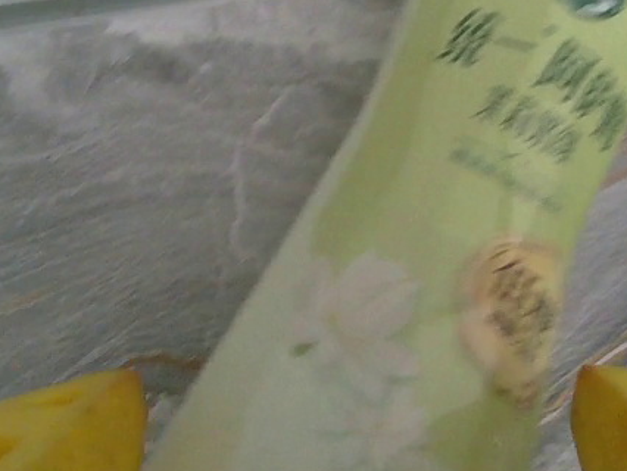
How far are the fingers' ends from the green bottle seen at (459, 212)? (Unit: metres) 0.035
